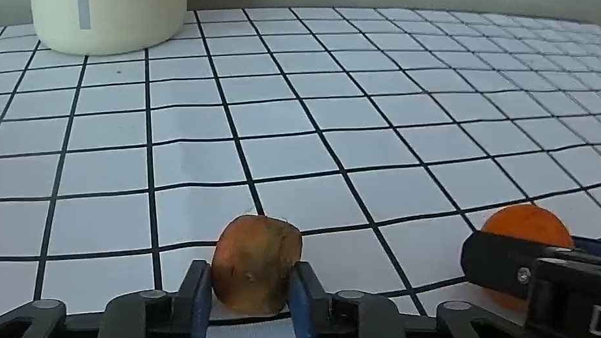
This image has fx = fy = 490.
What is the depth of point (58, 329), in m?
0.084
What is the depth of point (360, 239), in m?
0.201
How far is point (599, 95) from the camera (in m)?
0.350
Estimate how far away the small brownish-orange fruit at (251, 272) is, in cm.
14.6
